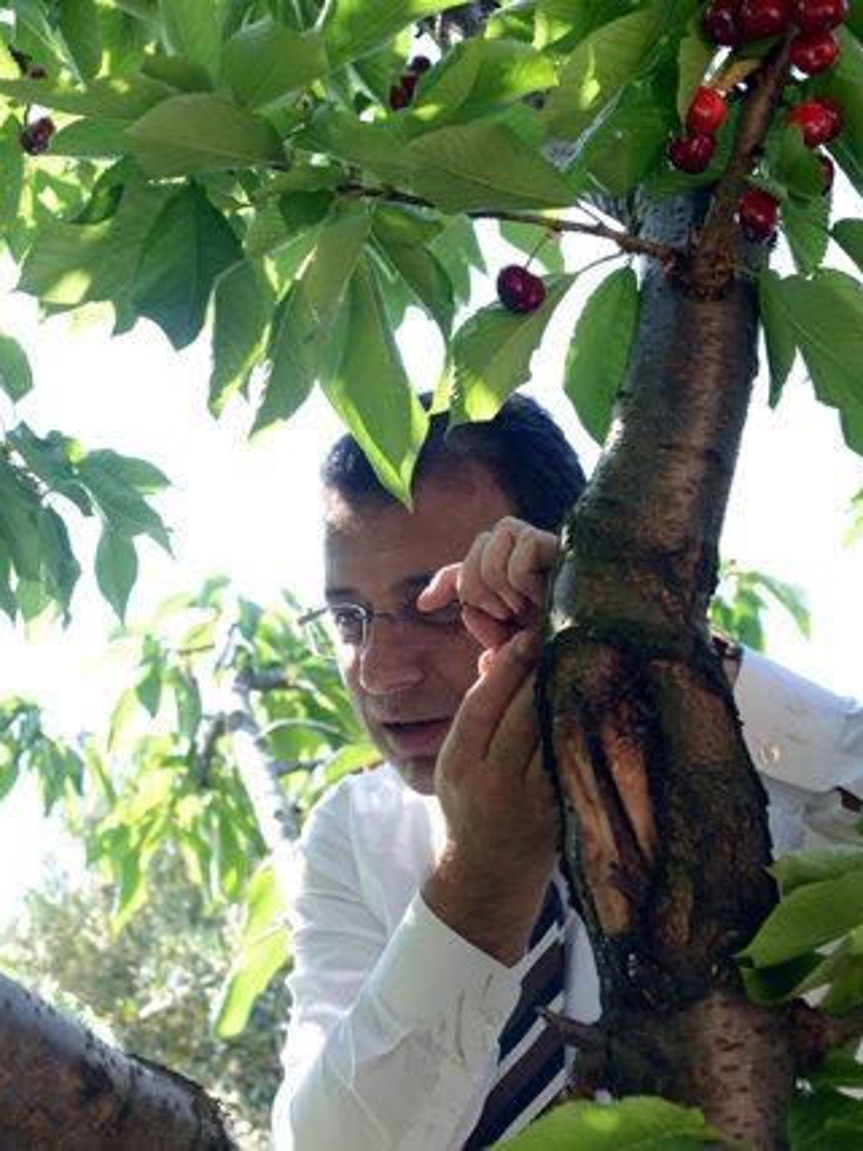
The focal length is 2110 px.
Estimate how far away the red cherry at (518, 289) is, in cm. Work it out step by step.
Endpoints: (495, 289), (547, 290)
Real size: about 3.9 cm
Size in pixels = sqrt((547 - 495)^2 + (290 - 289)^2) = 52 px
Depth = focal length * real size / size in pixels = 2110 * 3.9 / 52 = 158.2 cm
